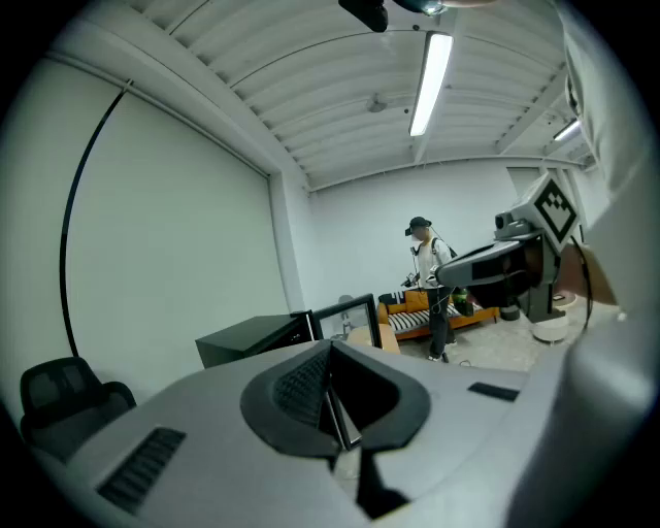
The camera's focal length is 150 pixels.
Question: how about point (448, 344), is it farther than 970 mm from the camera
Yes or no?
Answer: Yes.

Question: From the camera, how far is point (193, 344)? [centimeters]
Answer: Roughly 68.0 cm from the viewpoint.

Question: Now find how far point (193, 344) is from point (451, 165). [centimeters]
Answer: I get 415.3 cm.

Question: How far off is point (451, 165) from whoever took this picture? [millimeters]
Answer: The depth is 2199 mm.

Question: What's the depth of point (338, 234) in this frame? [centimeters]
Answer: It's roughly 266.6 cm from the lens.

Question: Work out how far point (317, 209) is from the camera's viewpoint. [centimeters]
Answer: Somewhere near 274.9 cm.

